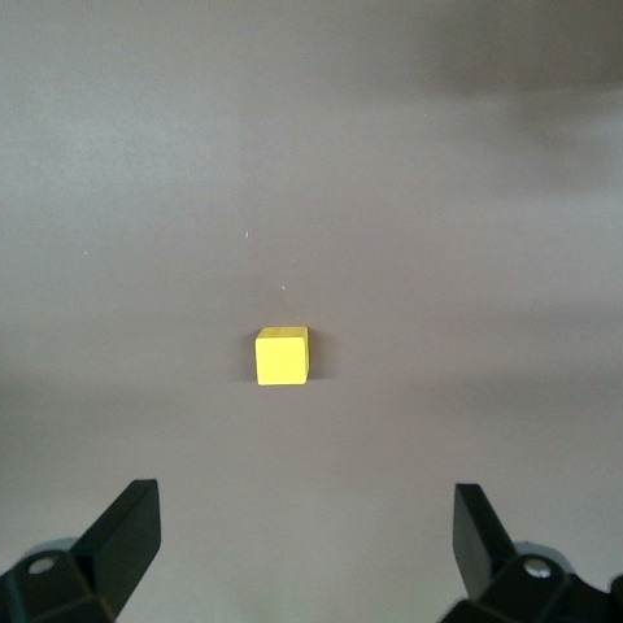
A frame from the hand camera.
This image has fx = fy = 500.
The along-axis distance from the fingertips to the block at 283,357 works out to 13 in.
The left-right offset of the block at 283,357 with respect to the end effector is 2 in to the left.
